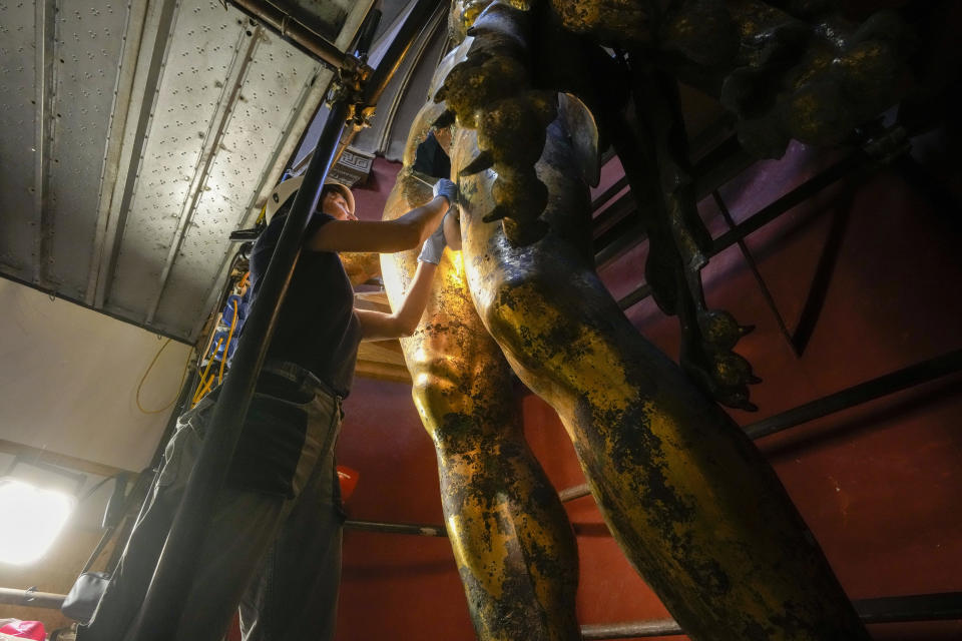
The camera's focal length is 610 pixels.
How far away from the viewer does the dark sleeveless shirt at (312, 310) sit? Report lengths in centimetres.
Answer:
183
